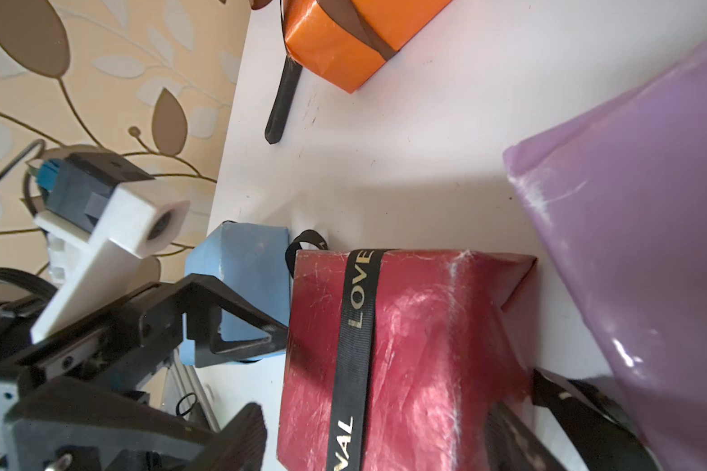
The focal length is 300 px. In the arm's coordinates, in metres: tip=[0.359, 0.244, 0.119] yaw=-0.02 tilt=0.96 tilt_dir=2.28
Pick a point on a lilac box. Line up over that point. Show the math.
Lilac box: pixel (680, 264)
Going straight down, the gripper lands at: (433, 399)
Error right in the picture ≈ 0.075 m
Error up in the picture ≈ 0.043 m
Picture right, in the arm's axes = (cos(yaw), sin(yaw)) = (cos(-0.02), sin(-0.02)) = (1.000, -0.020)
Picture up, in the arm's axes = (-sin(yaw), cos(yaw)) = (0.020, 1.000)
Move = error right × picture right + error up × picture up = 0.075 × (1.000, -0.020) + 0.043 × (0.020, 1.000) = (0.076, 0.041) m
Target = tip + move = (0.359, 0.244) + (0.076, 0.041) = (0.435, 0.285) m
Length of the move = √(0.076² + 0.041²) = 0.086 m
Lined up to begin with (within 0.02 m)? 0.086 ≥ 0.02, so no
